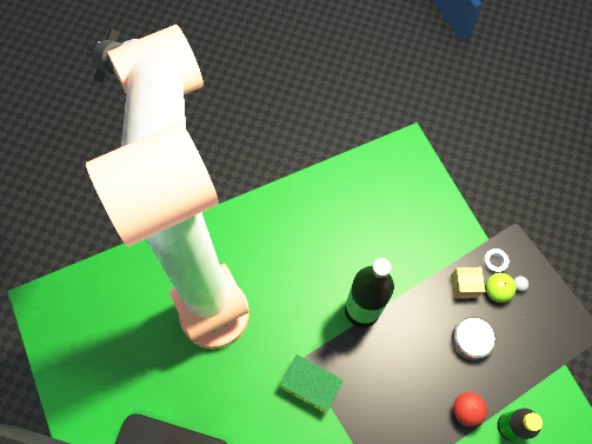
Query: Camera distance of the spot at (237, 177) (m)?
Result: 2.28 m
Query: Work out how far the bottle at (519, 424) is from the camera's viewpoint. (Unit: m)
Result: 1.15 m
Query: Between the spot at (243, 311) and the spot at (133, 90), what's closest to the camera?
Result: the spot at (133, 90)
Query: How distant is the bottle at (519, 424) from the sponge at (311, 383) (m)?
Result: 0.39 m
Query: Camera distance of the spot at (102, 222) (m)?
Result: 2.21 m
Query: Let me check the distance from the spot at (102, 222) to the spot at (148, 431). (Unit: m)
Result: 1.13 m
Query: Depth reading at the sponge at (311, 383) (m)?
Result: 1.24 m
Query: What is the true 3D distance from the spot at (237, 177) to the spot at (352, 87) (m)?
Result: 0.58 m
